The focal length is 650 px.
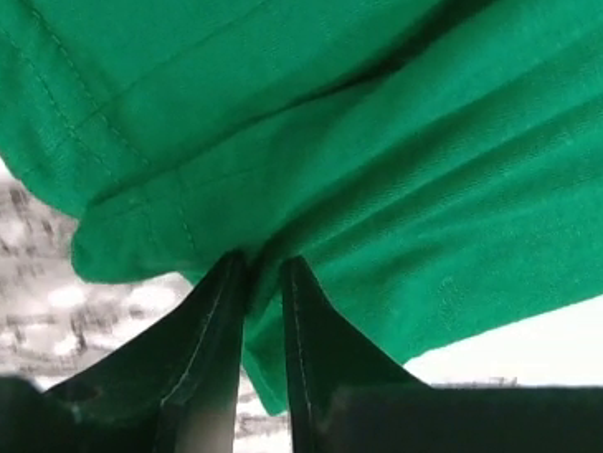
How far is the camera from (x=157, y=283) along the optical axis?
0.160 metres

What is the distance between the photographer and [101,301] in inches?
6.48

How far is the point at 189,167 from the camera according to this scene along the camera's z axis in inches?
5.25

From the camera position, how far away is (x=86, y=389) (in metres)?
0.073

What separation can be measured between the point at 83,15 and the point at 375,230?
72 millimetres

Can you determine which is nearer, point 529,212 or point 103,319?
point 529,212

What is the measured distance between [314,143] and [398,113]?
1.8 cm

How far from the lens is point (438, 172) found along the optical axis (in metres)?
0.126

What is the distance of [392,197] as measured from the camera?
0.129m

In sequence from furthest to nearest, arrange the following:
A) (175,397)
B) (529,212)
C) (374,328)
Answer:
1. (374,328)
2. (529,212)
3. (175,397)

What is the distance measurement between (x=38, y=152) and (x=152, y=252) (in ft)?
0.107

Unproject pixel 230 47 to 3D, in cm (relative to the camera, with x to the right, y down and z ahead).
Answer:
(-1.3, -3.3, 11.6)

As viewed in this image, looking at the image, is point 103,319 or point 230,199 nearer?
point 230,199

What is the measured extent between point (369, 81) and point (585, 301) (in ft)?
0.277

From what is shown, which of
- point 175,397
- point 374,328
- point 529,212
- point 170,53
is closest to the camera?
point 175,397

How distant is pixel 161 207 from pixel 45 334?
6.3cm

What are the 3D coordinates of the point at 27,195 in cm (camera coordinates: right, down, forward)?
(-6.0, -0.7, 14.0)

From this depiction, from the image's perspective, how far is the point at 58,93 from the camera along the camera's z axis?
12.3cm

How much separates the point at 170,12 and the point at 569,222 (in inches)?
3.70

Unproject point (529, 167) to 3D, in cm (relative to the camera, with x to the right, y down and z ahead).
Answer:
(4.5, -1.2, 12.8)

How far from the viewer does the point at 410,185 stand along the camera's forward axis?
5.02 inches

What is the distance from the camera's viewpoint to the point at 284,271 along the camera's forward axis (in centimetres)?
13.0

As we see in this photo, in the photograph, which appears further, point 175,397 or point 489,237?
point 489,237
